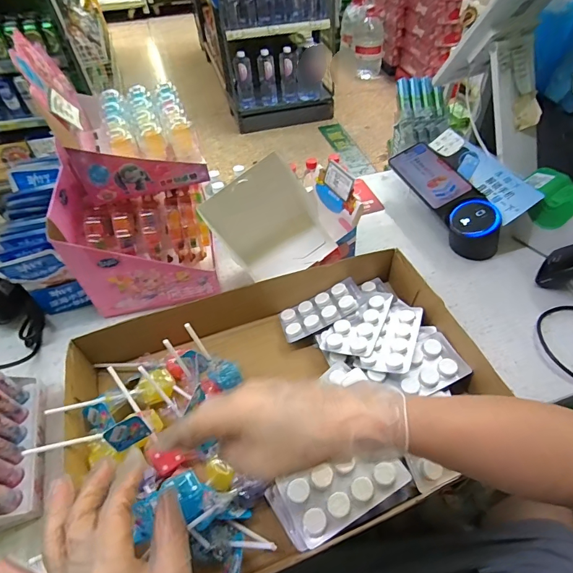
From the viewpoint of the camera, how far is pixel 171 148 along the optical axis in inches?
18.95

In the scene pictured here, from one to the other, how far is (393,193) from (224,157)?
5.792ft

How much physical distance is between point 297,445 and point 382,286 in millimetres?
327

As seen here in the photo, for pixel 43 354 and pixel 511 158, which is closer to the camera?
pixel 43 354

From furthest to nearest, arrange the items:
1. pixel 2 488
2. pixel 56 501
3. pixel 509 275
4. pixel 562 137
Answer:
pixel 562 137
pixel 509 275
pixel 2 488
pixel 56 501

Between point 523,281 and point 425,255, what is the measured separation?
0.146 meters

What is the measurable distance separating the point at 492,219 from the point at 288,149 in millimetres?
1877

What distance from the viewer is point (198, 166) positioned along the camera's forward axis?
19.49 inches

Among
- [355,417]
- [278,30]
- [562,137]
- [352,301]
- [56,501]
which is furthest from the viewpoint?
[278,30]

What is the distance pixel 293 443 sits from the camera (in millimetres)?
242

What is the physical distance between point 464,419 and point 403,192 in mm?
526

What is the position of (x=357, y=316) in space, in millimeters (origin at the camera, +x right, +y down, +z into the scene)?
(90, 38, 474)

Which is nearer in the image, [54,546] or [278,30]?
[54,546]

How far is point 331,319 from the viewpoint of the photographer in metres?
0.482

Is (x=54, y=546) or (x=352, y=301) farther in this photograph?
(x=352, y=301)

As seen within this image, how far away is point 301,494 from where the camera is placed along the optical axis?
0.337 m

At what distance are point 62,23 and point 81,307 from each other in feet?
5.364

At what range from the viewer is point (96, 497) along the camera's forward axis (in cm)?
29.0

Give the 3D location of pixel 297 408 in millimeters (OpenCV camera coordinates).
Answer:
(8, 81, 251)

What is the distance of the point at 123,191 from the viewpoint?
1.600 feet

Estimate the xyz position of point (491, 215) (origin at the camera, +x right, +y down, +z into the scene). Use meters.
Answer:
(0.306, -0.106, 0.550)

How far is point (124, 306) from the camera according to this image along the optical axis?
537mm

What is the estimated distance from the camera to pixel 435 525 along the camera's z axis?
61.4cm
